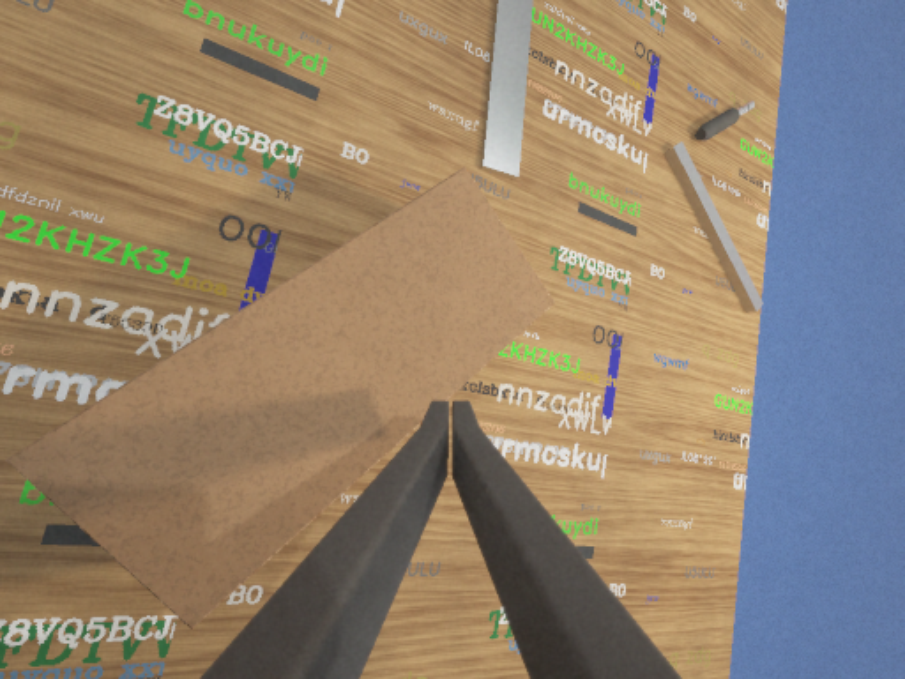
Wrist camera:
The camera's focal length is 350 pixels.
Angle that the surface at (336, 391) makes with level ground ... 0°
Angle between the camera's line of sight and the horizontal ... 70°
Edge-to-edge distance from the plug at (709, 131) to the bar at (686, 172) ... 2.3 cm
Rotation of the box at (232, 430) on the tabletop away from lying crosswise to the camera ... 39°
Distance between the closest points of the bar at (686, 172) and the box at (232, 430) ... 18.5 cm
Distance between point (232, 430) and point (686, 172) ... 31.3 cm
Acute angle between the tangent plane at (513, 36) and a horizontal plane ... 0°
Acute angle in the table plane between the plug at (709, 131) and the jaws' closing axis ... 33°
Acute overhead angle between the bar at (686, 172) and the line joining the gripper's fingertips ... 53°
